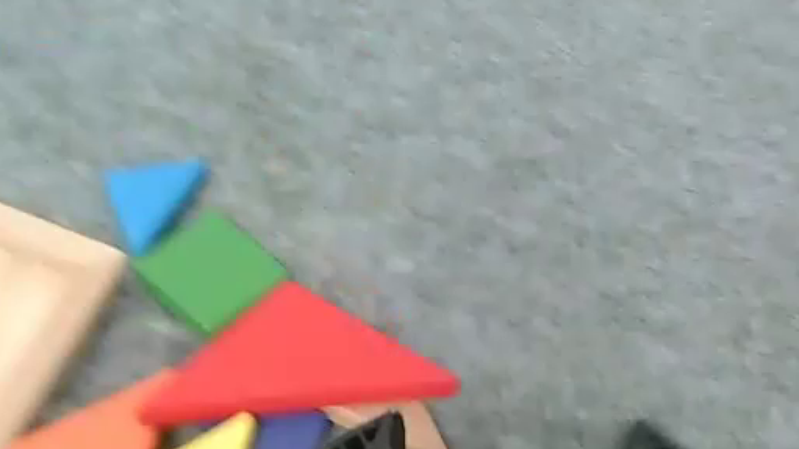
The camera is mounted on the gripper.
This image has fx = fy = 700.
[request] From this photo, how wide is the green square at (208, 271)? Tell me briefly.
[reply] Maybe 3.5 centimeters.
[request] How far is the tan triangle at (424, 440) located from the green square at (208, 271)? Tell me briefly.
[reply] 8.6 centimeters
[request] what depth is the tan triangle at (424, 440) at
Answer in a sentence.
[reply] The depth is 22.1 centimeters.
